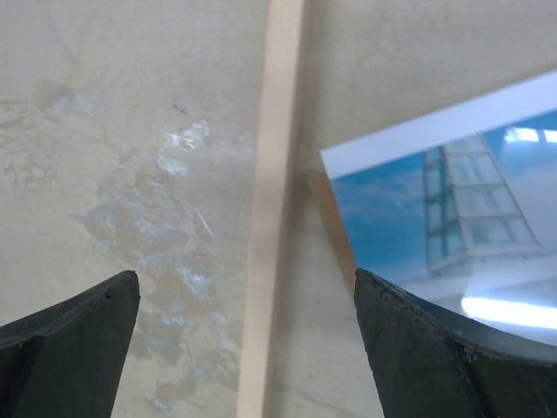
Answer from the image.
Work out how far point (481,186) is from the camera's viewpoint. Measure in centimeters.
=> about 17.6 cm
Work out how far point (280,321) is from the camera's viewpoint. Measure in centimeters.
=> about 22.1 cm
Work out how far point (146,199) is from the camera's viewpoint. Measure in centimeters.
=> about 23.2 cm
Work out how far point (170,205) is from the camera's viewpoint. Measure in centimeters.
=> about 22.8 cm
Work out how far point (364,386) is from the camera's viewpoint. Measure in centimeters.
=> about 21.4 cm
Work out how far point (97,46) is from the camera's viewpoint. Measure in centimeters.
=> about 22.2 cm
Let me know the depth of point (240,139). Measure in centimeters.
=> about 20.8 cm
